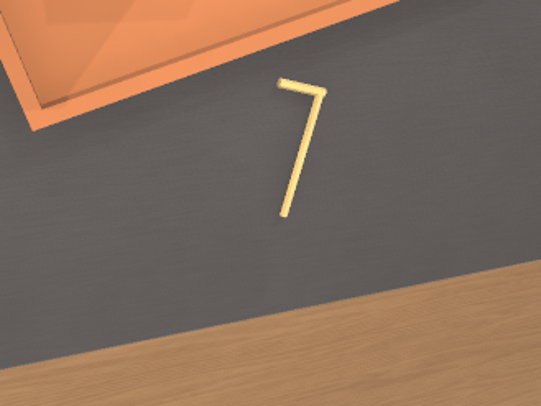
Distance from camera: which is greater, the hex key near 306,137 or the surface at 84,129?

It would be the hex key near 306,137.

Verify: the surface at 510,102 has smaller depth from the camera than the surface at 71,201. Yes or no?

No.

Determine whether the surface at 239,12 is located at a distance greater than 55 cm from the camera. Yes or no?

No.

Tell me the distance from the viewpoint to the surface at 410,2.

Around 29.7 cm.

So how far away from us is the surface at 216,20 in this picture?

Depth: 25.8 cm.

